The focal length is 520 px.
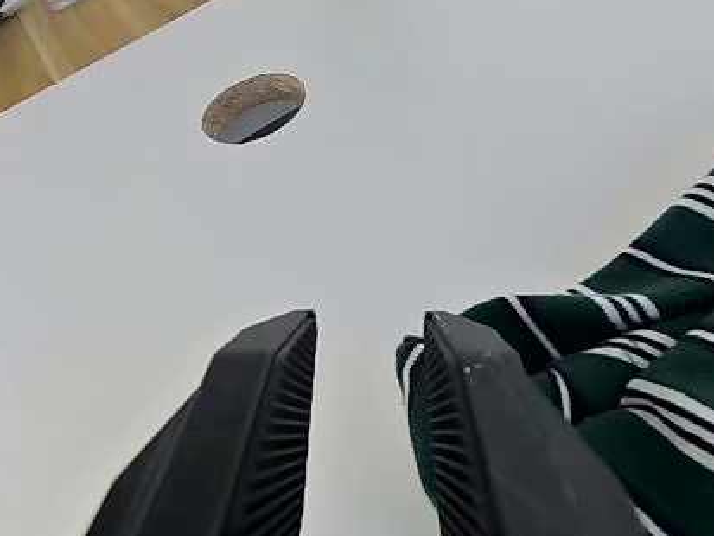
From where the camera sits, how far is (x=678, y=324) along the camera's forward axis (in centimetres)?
12.8

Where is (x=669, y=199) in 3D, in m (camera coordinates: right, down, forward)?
(0.098, -0.021, 0.161)

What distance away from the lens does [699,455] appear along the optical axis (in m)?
0.097

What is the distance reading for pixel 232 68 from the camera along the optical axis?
0.279 metres

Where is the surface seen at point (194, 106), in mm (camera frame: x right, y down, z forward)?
(-79, -78, 266)

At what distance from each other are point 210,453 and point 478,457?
3.0 centimetres

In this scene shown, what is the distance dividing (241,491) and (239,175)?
0.184 meters

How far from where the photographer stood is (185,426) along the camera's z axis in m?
0.063

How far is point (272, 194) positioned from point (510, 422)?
0.551 ft

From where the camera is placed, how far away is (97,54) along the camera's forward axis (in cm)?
33.2

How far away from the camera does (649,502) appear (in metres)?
0.096

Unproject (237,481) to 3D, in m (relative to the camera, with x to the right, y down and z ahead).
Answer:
(-0.013, 0.023, 0.057)

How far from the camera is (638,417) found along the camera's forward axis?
106 mm

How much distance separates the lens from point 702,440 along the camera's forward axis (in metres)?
0.098

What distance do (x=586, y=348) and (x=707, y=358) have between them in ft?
0.088

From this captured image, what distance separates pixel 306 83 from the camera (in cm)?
25.4

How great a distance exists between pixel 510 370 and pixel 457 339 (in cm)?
1.0
